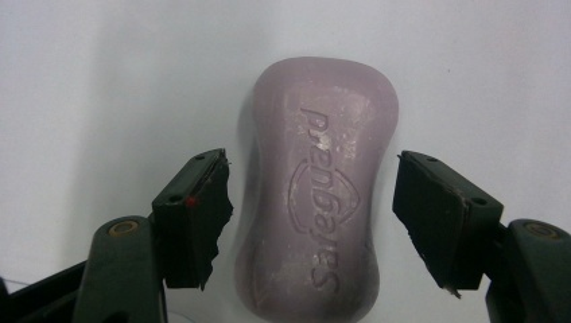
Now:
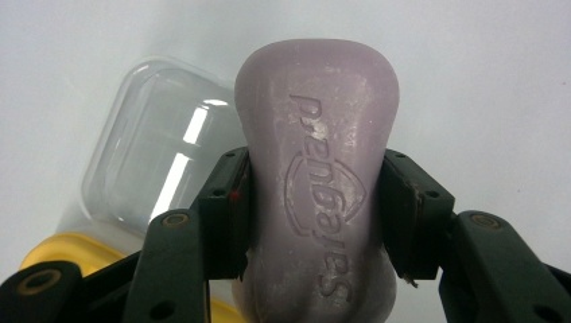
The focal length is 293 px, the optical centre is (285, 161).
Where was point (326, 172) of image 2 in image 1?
moved
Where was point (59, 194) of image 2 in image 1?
out of view
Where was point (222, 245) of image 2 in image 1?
on the gripper
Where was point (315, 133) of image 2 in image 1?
moved
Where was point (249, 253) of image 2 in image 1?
on the gripper
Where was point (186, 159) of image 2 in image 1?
out of view
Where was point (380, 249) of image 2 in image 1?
on the gripper
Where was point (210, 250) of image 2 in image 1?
on the gripper
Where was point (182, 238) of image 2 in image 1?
on the gripper
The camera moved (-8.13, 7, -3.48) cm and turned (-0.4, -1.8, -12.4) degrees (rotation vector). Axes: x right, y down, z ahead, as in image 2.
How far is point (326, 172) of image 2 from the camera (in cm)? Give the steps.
Same point in image 1: it moved, so can't triangulate
Depth by eye ~ 6.8 cm
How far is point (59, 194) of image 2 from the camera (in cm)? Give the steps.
Same point in image 1: out of view, so can't triangulate
Depth by eye ~ 16.9 cm
